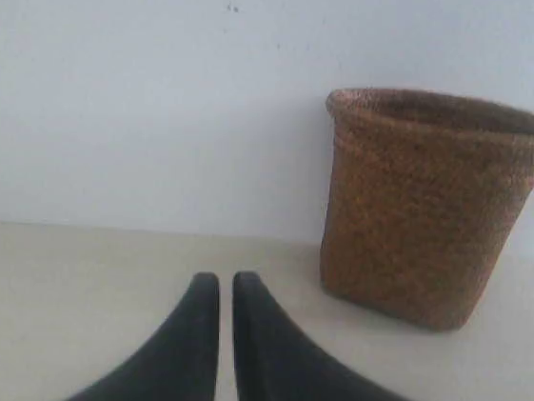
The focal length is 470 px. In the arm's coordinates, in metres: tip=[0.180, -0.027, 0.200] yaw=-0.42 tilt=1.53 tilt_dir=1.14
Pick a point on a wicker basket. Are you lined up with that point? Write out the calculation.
Wicker basket: at (425, 204)
Where the gripper would land, going straight down: below the picture
Offset right in the picture ≈ 0.214 m
Offset up in the picture ≈ 0.338 m
Picture right, in the arm's axes = (cos(yaw), sin(yaw)) = (cos(-0.42), sin(-0.42)) = (0.913, -0.408)
Picture up, in the arm's axes = (-sin(yaw), cos(yaw)) = (0.408, 0.913)
Move = offset right × picture right + offset up × picture up = 0.214 × (0.913, -0.408) + 0.338 × (0.408, 0.913) = (0.333, 0.221) m
Target = tip + move = (0.180, -0.027) + (0.333, 0.221) = (0.513, 0.194) m
Length of the move = √(0.333² + 0.221²) = 0.400 m
Lined up (within 0.02 m)? 0.400 ≥ 0.02, so no
